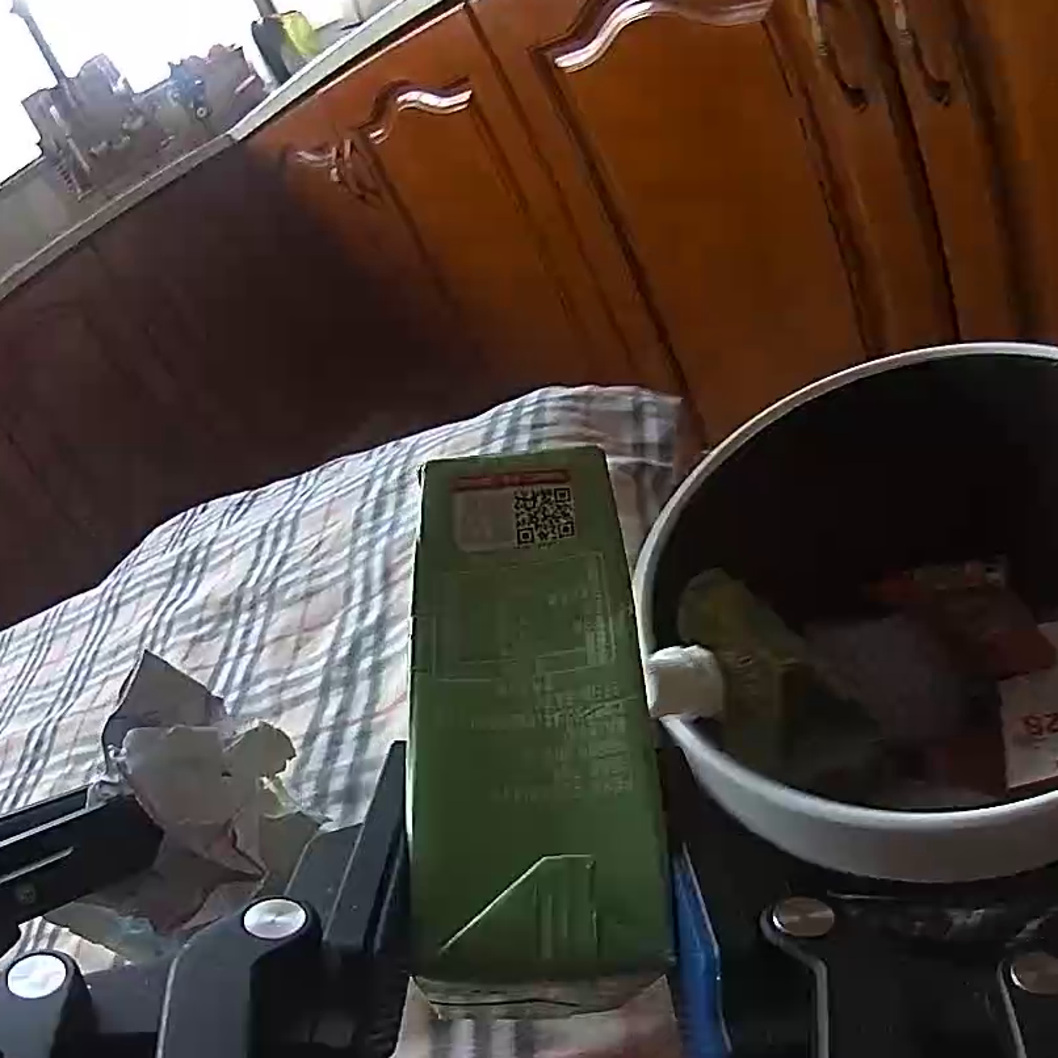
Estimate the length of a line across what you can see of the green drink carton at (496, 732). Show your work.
Physical span ≈ 3.3 cm
Opposite edges: (406, 737), (653, 725)
Apparent span = sqrt((653 - 406)^2 + (737 - 725)^2) = 247 px
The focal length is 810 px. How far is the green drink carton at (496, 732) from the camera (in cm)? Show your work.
Depth = focal length * physical span / apparent span = 810 * 3.3 / 247 = 10.8 cm
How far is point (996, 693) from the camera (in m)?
0.284
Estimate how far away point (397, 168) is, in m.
1.087
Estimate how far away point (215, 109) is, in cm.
167.5
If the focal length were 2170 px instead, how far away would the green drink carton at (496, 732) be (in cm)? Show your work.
Depth = focal length * physical span / apparent span = 2170 * 3.3 / 247 = 29.0 cm
